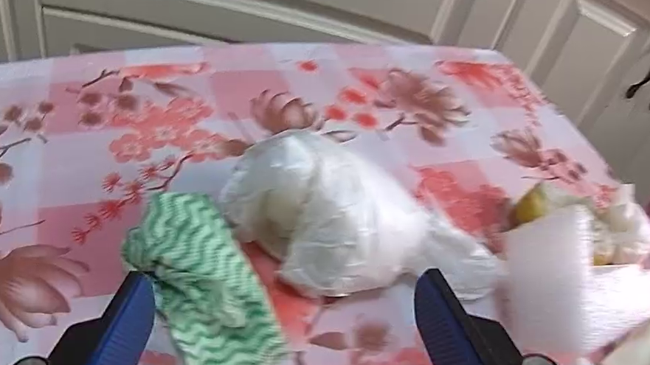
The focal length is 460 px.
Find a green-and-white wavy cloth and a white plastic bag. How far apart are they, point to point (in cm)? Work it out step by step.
Green-and-white wavy cloth: pixel (211, 299), depth ≈ 16.9 cm
White plastic bag: pixel (342, 226), depth ≈ 17.8 cm
Offset across the image ≈ 5.8 cm
Depth offset = 17.8 − 16.9 = 0.9 cm
Total distance = √(offset across the image² + depth offset²) = √(5.8² + 0.9²) = 5.9 cm
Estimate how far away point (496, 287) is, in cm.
23.1
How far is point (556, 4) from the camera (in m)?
0.537
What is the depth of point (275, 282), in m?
0.216
